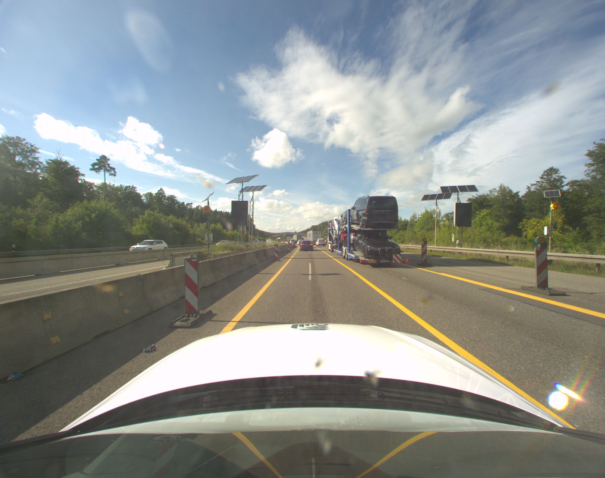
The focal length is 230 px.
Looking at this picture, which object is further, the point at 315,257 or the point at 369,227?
the point at 315,257

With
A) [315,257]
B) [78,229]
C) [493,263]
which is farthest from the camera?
[78,229]

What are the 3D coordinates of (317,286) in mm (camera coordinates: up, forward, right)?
(-1543, 7230, 355)

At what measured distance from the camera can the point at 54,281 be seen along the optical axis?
26.6ft

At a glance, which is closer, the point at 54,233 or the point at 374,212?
the point at 374,212

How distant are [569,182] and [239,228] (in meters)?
96.4

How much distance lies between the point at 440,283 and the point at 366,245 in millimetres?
4790

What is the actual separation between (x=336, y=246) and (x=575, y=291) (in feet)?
62.1

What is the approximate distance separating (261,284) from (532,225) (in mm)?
27650

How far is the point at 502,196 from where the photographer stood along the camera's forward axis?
255 feet

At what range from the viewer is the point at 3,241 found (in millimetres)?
20402

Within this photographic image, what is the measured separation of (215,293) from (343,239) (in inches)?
658

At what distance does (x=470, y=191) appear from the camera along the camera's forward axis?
1954cm

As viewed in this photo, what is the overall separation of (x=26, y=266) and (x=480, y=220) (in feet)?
198

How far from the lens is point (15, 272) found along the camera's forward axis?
29.7 feet

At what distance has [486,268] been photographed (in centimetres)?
1085

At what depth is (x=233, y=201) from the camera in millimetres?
18913

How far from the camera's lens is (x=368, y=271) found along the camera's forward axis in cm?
1086

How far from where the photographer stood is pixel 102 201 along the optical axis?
99.4 feet

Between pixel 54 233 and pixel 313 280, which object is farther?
pixel 54 233

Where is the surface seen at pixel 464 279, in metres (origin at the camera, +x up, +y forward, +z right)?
(-1.47, 8.13, 5.65)

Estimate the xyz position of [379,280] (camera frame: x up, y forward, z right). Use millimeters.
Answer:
(-1515, 8182, 2615)

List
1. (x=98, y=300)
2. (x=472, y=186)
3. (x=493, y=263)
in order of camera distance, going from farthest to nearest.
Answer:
(x=472, y=186), (x=493, y=263), (x=98, y=300)
